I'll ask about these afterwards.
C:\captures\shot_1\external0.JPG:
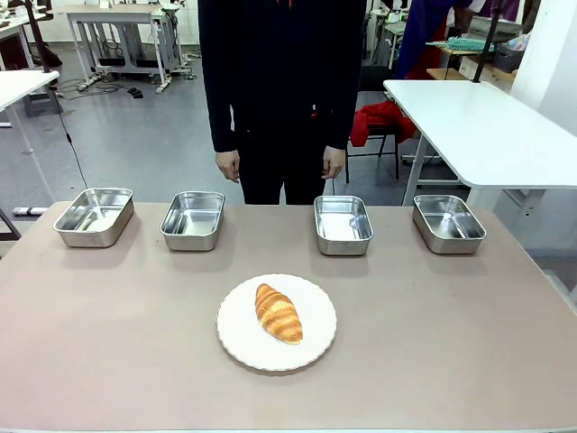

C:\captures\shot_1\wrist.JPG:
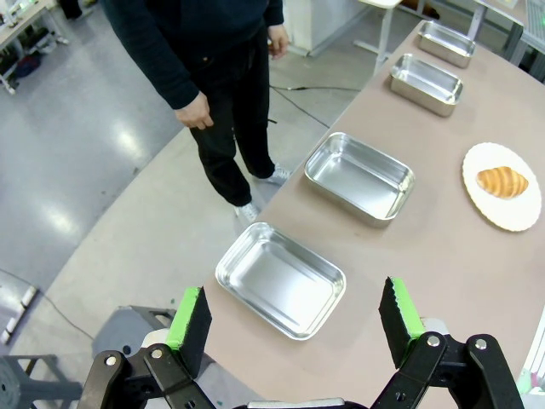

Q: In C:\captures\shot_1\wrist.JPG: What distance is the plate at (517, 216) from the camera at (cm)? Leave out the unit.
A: 50.8
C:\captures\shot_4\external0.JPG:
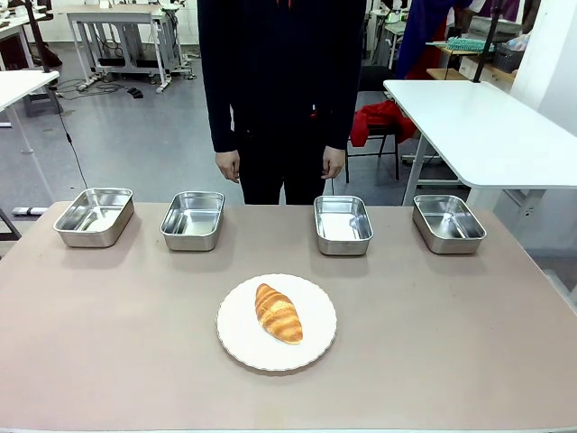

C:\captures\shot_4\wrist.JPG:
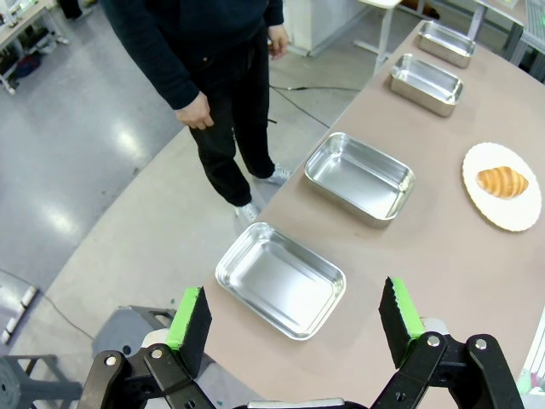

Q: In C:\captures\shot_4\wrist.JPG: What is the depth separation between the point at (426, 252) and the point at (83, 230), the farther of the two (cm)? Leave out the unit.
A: 112.9
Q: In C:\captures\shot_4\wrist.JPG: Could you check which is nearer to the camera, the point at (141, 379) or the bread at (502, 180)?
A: point at (141, 379)
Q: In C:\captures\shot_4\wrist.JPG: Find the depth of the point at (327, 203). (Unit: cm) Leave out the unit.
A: 57.1
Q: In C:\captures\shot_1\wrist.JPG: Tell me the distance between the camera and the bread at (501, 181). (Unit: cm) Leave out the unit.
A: 51.9
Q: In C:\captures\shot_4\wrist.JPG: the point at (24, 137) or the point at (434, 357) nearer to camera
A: point at (434, 357)
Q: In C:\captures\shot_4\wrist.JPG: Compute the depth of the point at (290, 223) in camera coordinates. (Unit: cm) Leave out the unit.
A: 55.8
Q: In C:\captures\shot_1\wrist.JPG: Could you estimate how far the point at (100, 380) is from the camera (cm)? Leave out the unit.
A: 7.4
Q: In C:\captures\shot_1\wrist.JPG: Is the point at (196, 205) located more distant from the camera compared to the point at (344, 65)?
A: No.
